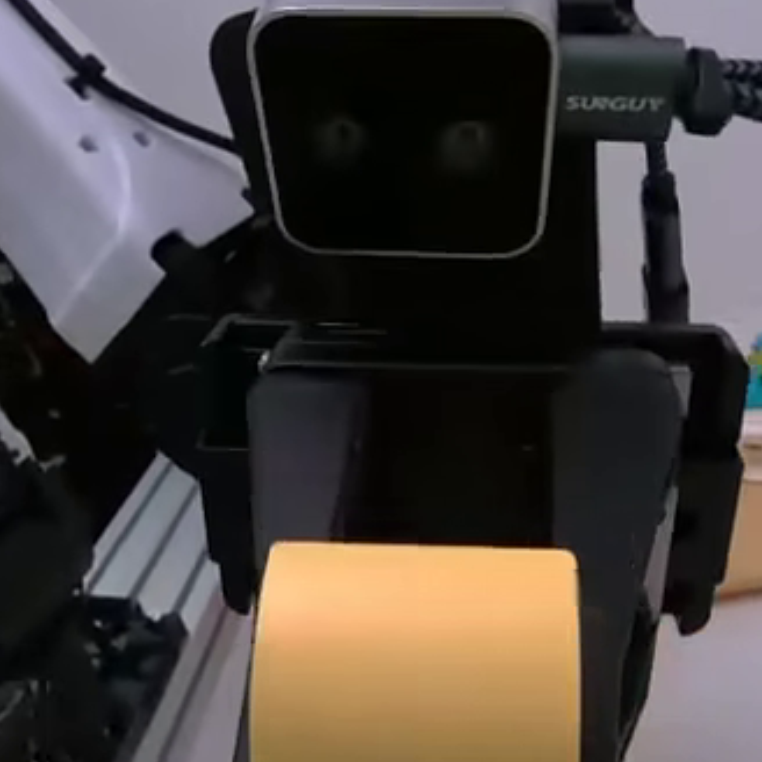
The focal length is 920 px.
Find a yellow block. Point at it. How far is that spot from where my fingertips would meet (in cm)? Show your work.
Where the fingertips would meet: at (427, 728), depth ≈ 9.5 cm
Yellow block: at (414, 679), depth ≈ 8.7 cm
Forward = object depth − fingertip depth = 8.7 − 9.5 = -0.8 cm
Right of the fingertips ≈ -0.1 cm
Down from the fingertips ≈ -0.8 cm
Distance = √(forward² + right² + down²) = √((-0.8)² + (-0.1)² + (-0.8)²) = 1.1 cm
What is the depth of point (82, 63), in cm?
26.6
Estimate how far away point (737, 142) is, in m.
0.770
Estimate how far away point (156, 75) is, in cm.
75.4
